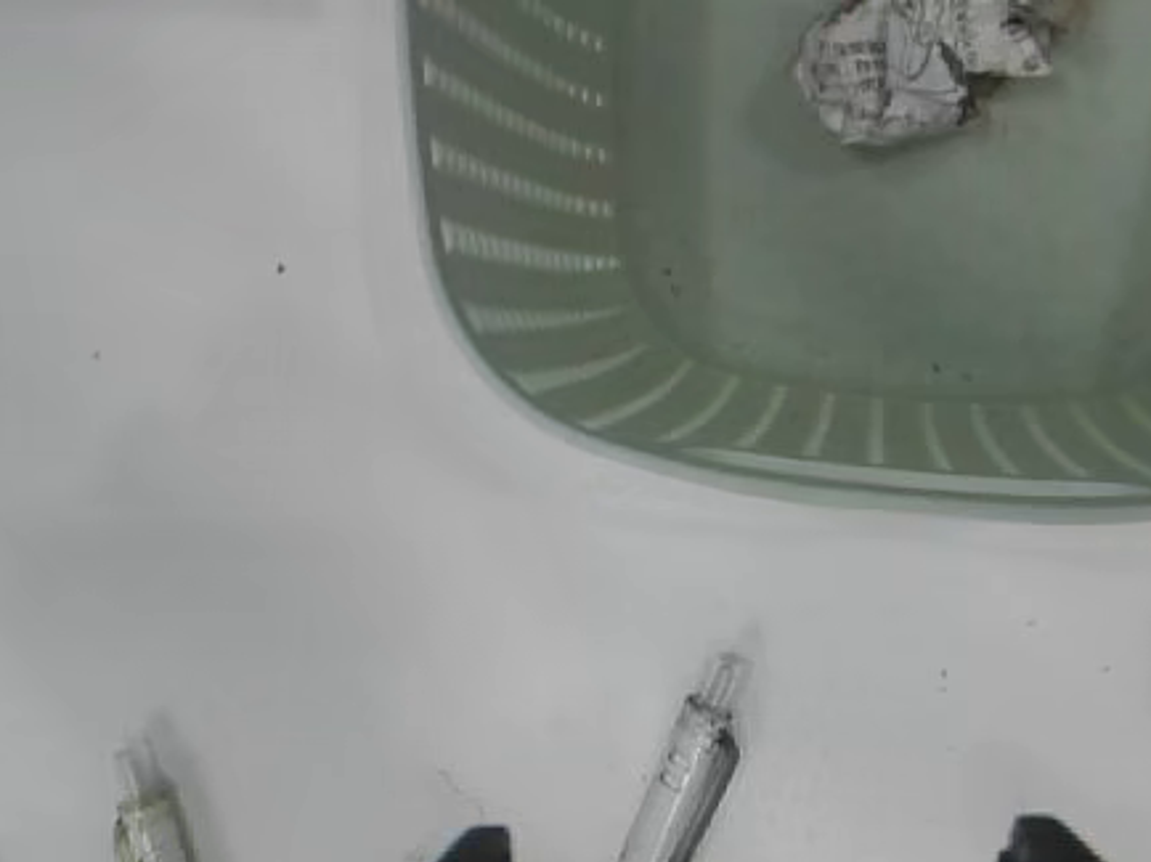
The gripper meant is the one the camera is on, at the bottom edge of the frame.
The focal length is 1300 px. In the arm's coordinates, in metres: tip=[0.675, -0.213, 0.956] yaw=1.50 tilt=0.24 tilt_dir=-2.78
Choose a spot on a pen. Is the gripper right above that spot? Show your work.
Pen: pixel (152, 836)
Spot straight below the gripper: (811, 551)
Gap right in the image ≈ -0.145 m
Gap up in the image ≈ -0.065 m
Image right, in the arm's axes = (cos(yaw), sin(yaw)) = (cos(1.50), sin(1.50)) = (0.071, 0.997)
Image up, in the arm's axes = (-sin(yaw), cos(yaw)) = (-0.997, 0.071)
Move = gap right · image right + gap up · image up = -0.145 · (0.071, 0.997) + (-0.065) · (-0.997, 0.071) = (0.055, -0.149) m
New position = tip + move = (0.675, -0.213) + (0.055, -0.149) = (0.730, -0.362) m
Length of the move = √(0.055² + (-0.149)²) = 0.159 m
Lined up (within 0.02 m)? 0.159 ≥ 0.02, so no
